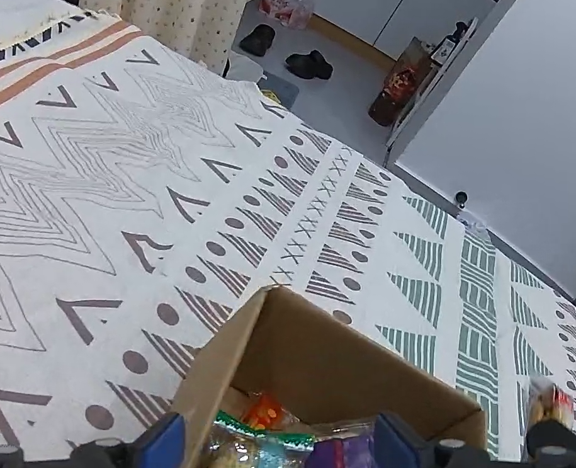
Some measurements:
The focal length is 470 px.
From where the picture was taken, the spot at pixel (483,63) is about 129cm away.
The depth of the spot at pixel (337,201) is 53cm.
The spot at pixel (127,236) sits 35cm from the camera.
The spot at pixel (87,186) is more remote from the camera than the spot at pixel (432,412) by 12cm.
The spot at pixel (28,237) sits 31cm from the camera.
